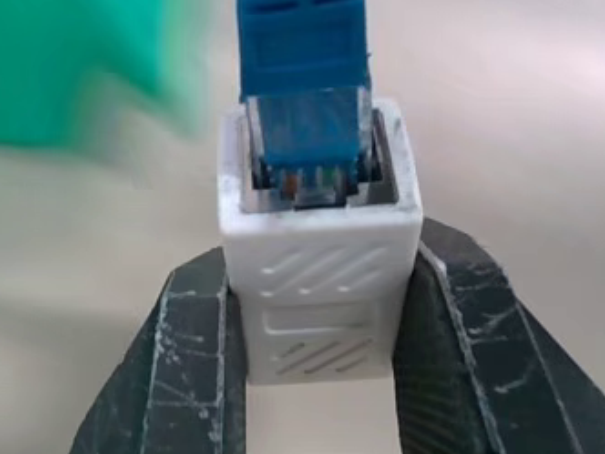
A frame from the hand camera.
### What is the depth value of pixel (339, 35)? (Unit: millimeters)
It's roughly 73 millimeters from the lens.

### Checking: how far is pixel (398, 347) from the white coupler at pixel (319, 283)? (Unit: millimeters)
Around 14 millimeters.

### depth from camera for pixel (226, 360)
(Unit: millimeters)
69 millimeters, roughly.

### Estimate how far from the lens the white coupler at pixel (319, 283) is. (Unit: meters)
Roughly 0.081 meters from the viewpoint.

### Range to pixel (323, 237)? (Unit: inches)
Roughly 3.0 inches from the viewpoint.

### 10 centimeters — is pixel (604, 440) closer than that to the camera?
Yes.

